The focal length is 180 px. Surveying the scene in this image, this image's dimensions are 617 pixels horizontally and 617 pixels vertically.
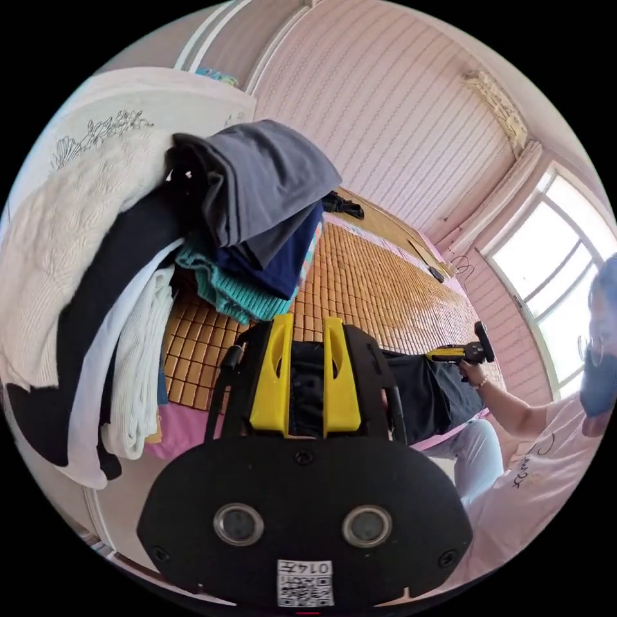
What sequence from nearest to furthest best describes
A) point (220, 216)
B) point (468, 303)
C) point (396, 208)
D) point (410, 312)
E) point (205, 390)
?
point (220, 216)
point (205, 390)
point (410, 312)
point (468, 303)
point (396, 208)

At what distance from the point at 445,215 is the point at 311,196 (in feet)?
8.857

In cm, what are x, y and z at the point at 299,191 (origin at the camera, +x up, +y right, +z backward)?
(22.0, -1.9, -28.0)

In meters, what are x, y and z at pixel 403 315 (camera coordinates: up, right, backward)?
(-0.001, 0.403, -0.718)

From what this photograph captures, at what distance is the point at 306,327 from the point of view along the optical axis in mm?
471

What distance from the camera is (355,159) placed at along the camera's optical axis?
146.7 cm

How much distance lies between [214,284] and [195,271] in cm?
6.7

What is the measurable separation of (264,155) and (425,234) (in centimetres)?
273.2

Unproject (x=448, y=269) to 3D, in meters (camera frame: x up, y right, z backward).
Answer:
(0.475, 1.456, -1.537)

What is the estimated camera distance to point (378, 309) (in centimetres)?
65.8

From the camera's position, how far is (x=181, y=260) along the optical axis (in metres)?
0.222

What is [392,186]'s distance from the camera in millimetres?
1673

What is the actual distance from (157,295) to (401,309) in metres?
0.819

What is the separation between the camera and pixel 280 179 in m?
0.260

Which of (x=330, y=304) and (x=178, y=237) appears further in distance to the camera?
(x=330, y=304)

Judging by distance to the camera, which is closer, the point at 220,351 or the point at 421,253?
the point at 220,351

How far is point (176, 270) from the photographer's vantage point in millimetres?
291

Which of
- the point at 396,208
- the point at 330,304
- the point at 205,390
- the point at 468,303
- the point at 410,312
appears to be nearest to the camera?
the point at 205,390

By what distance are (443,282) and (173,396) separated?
1795 millimetres

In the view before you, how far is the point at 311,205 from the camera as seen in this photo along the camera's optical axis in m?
0.329

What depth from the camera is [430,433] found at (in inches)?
15.87

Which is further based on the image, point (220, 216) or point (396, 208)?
point (396, 208)

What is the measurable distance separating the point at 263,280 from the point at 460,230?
2964mm
